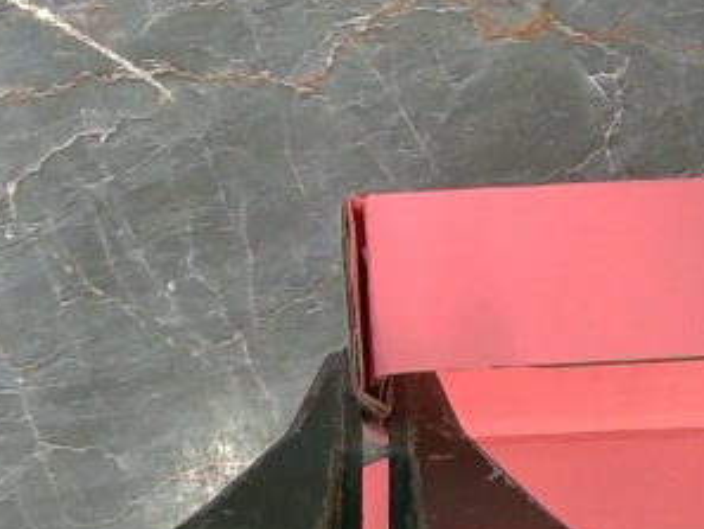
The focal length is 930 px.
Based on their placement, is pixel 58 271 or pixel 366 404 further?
pixel 58 271

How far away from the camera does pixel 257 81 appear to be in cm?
20.1

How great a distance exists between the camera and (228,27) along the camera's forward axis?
0.666ft

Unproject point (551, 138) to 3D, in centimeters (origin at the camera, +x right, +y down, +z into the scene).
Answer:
(4.2, -2.6, 19.3)

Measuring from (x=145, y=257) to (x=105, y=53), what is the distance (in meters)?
0.046

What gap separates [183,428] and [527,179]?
87mm

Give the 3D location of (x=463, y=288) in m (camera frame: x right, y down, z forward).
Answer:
(0.013, 0.003, 0.111)

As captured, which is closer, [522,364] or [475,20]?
[522,364]

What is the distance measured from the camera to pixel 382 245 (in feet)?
0.371

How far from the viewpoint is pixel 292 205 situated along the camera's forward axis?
195mm

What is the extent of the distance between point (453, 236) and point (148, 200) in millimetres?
102

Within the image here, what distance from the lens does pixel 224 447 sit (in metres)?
0.188

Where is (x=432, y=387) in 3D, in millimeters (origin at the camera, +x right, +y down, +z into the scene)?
(11, 17, 129)

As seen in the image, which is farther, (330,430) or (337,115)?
(337,115)

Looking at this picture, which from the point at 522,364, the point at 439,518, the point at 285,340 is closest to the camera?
the point at 439,518

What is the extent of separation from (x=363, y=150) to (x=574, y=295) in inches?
3.70

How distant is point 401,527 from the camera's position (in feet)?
0.278

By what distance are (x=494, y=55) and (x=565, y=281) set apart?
0.099 meters

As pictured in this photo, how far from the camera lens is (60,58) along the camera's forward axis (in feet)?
0.672

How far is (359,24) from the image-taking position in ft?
0.659

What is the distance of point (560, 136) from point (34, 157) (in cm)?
11.2

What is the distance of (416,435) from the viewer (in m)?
0.109

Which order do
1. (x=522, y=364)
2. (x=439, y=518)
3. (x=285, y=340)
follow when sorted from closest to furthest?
(x=439, y=518)
(x=522, y=364)
(x=285, y=340)
